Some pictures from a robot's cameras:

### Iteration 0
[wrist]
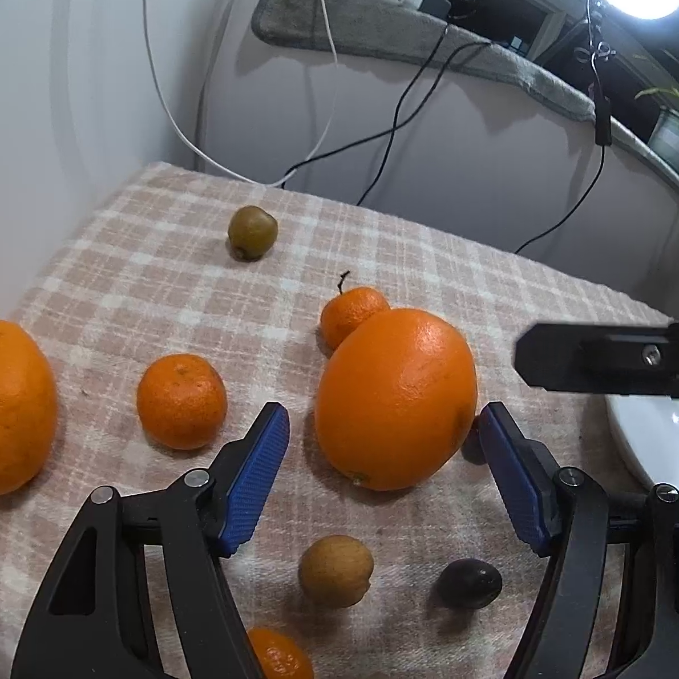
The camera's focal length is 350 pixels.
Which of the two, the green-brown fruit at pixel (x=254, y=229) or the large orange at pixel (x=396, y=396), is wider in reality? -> large orange

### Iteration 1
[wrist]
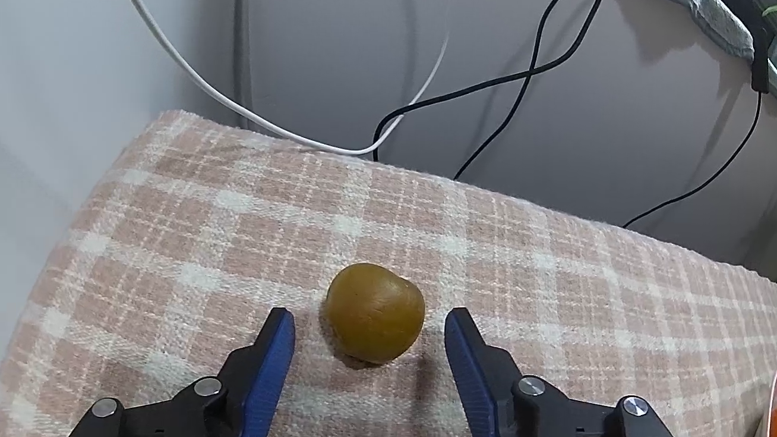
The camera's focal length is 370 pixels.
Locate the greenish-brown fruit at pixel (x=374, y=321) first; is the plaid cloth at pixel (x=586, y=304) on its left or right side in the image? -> right
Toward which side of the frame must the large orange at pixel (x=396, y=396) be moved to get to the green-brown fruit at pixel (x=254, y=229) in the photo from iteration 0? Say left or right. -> left
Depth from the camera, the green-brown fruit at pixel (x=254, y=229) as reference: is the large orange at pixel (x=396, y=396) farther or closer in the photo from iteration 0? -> closer
